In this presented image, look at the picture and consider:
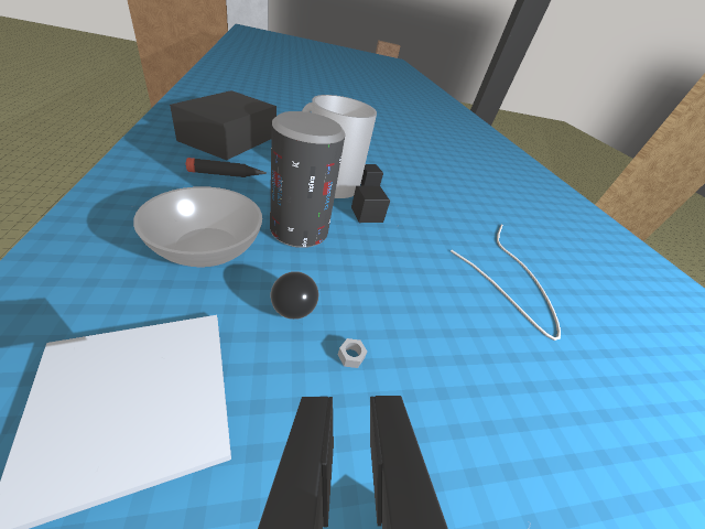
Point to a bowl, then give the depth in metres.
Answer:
(198, 225), 0.318 metres

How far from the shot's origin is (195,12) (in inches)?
75.01

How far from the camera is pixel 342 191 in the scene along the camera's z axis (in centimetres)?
42.0

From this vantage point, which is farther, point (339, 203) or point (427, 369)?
point (339, 203)

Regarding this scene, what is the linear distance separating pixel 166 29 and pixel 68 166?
1109 millimetres

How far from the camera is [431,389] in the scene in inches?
9.43

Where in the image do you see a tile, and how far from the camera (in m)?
[116,419], 0.178 m

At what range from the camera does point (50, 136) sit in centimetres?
170.8

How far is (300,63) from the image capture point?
3.377ft

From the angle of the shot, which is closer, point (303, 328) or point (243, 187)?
point (303, 328)

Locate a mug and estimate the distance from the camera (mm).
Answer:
(354, 136), 372 mm

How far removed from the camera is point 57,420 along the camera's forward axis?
17.2cm

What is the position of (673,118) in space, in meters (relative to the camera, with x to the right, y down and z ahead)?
(1.550, -0.704, 1.475)

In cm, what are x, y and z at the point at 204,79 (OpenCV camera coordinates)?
(-33.9, -42.2, 69.9)

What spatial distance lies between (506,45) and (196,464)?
1.516m

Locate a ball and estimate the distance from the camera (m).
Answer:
(294,295), 0.237 m

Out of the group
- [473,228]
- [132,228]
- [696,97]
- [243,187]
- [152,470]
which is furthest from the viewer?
[696,97]

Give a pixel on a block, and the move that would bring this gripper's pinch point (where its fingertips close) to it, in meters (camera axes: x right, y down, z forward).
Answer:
(370,204), offset (0.023, -0.125, 0.275)

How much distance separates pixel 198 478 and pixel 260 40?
4.800 ft

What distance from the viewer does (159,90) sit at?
2.155 meters

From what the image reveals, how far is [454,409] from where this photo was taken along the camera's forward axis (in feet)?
0.759

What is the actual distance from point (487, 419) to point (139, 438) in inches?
9.08

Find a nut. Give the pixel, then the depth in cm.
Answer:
(355, 347), 24.9 cm
